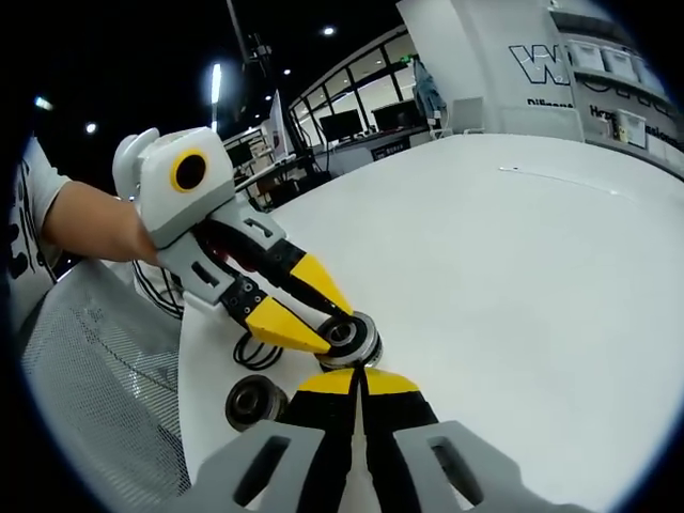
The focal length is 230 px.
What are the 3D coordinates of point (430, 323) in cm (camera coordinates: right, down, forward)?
(5.2, 4.0, 14.0)

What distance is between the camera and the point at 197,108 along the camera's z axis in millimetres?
2599

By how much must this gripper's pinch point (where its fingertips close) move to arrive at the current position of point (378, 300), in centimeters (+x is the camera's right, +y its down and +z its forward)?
(1.7, -3.2, 4.9)

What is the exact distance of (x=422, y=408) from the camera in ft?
0.211

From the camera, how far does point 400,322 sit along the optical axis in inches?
5.90

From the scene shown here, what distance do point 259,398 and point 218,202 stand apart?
12.5cm

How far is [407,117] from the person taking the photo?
2074 millimetres

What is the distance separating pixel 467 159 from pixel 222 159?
51.7 cm

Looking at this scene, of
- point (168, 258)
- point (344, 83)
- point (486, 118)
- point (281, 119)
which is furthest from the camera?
point (344, 83)

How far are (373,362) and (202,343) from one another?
19.5 centimetres

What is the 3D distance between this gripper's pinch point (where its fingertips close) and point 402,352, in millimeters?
28

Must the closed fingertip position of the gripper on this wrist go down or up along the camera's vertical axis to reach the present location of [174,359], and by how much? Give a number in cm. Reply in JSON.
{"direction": "down", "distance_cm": 5.9}

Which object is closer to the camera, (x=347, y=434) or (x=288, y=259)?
(x=347, y=434)

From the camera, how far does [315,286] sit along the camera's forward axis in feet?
0.454

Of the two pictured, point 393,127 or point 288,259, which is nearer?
point 288,259

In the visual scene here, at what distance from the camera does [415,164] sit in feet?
1.736

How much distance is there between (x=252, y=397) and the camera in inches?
4.32

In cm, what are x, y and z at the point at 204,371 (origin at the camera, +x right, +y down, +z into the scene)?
(-13.9, 10.3, 16.3)

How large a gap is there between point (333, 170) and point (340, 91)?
8.447 ft

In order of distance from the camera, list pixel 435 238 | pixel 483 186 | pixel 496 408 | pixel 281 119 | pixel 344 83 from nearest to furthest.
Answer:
pixel 496 408 → pixel 435 238 → pixel 483 186 → pixel 281 119 → pixel 344 83

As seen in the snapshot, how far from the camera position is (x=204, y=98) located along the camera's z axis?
8.112ft

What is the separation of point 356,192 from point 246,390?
16.36 inches

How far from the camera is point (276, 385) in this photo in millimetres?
135

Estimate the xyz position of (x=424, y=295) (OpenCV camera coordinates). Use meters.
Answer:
(0.054, 0.025, 0.162)

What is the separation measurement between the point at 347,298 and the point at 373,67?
4.216 meters

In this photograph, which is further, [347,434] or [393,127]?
[393,127]

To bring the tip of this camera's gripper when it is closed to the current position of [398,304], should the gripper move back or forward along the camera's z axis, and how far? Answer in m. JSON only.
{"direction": "forward", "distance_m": 0.039}
